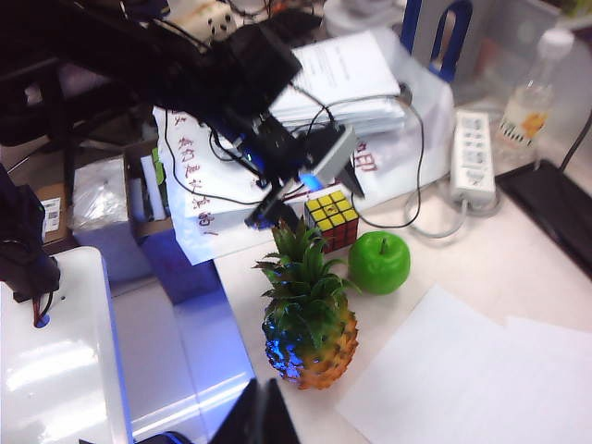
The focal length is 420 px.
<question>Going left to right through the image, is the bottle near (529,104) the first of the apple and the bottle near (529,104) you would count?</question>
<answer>No</answer>
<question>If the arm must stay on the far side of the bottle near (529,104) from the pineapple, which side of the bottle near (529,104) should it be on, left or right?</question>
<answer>Right</answer>
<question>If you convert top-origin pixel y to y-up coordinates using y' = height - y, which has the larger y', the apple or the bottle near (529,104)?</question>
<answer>The bottle</answer>
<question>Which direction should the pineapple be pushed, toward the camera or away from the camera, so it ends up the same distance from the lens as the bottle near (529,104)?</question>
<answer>Away from the camera</answer>
